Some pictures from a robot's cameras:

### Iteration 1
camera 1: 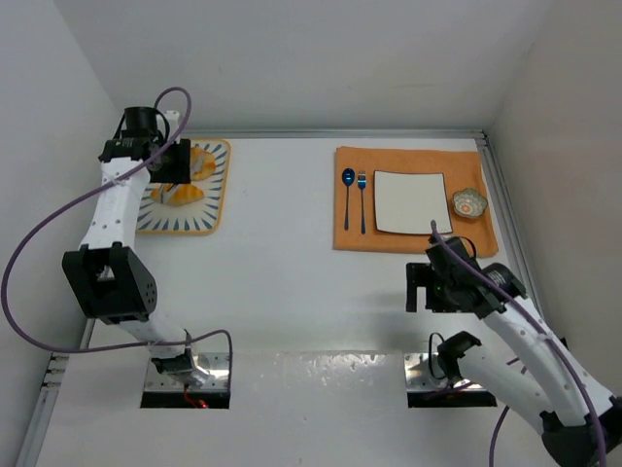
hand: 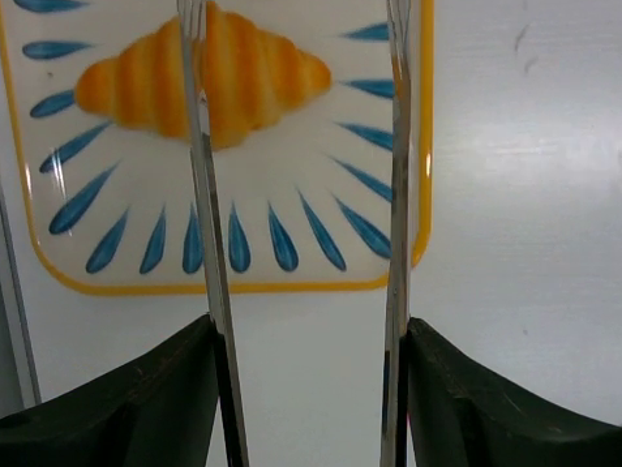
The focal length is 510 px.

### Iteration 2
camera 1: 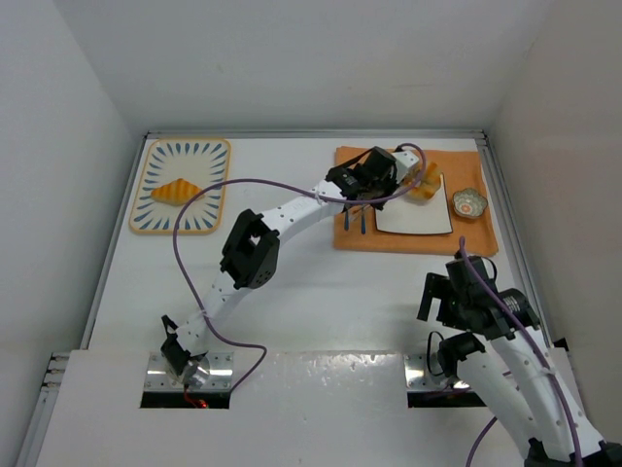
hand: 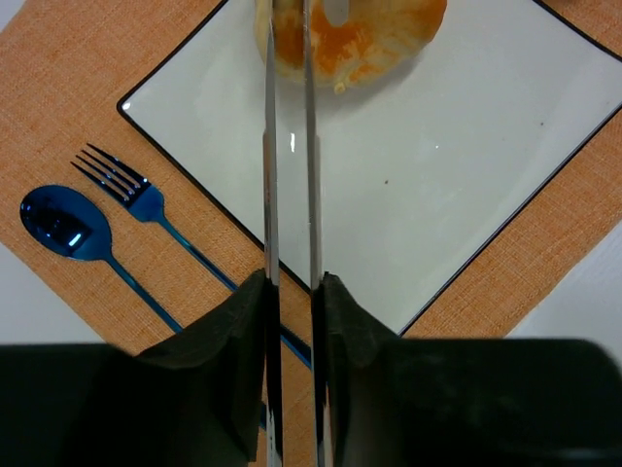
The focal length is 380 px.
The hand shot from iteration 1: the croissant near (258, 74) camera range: 11.5 in
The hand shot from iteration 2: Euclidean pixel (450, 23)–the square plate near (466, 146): 3.0 in
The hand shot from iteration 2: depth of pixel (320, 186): 9.4 in
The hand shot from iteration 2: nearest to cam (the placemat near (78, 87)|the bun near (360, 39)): the bun
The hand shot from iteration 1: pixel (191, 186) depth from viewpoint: 13.6 in
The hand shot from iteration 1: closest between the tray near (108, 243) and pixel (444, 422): pixel (444, 422)
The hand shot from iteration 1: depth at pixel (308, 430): 14.6 in
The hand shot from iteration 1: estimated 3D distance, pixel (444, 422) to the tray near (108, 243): 12.3 in
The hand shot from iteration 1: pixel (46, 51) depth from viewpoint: 13.3 in
